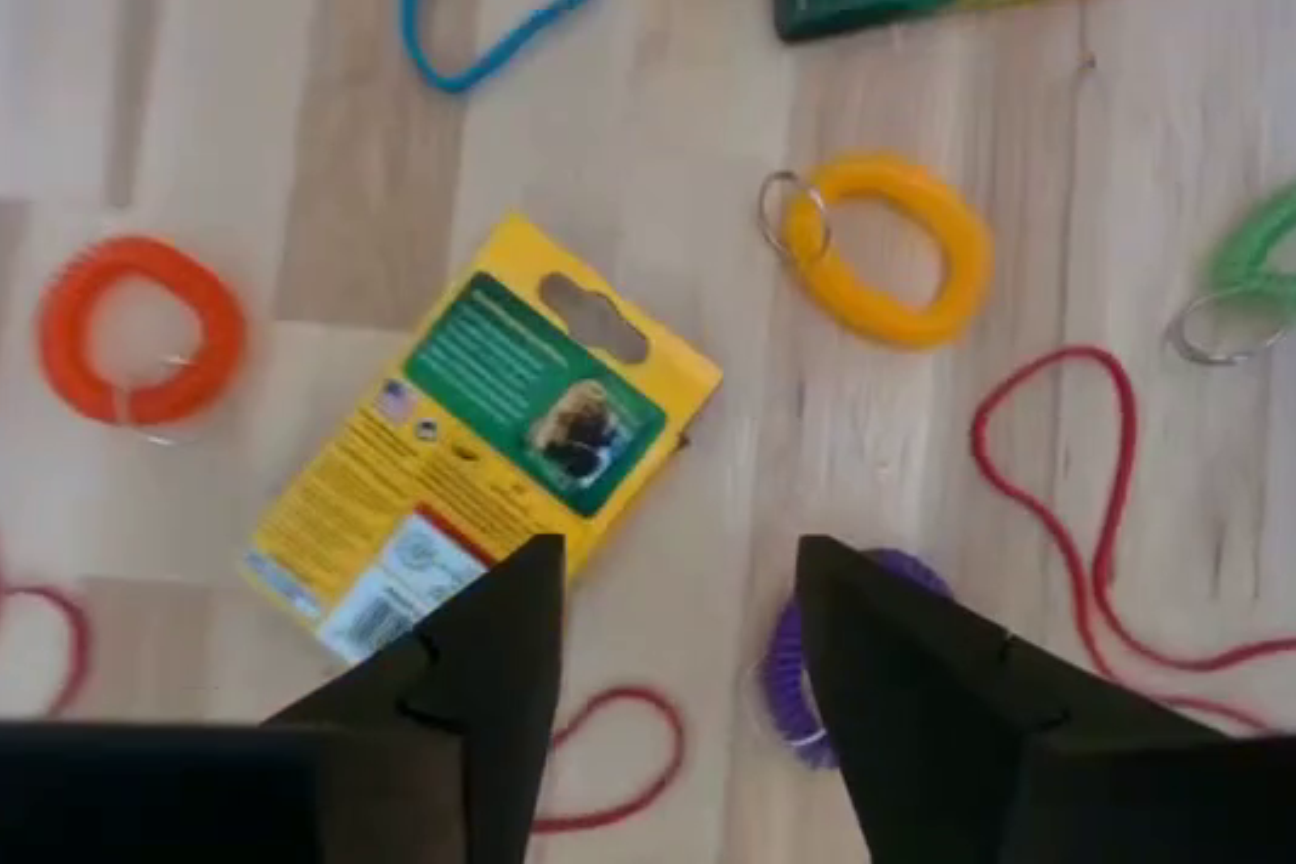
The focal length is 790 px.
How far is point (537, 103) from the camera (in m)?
0.215
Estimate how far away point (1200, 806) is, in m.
0.042
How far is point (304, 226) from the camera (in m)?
0.215
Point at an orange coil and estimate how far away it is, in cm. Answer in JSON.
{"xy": [129, 256], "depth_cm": 21.3}
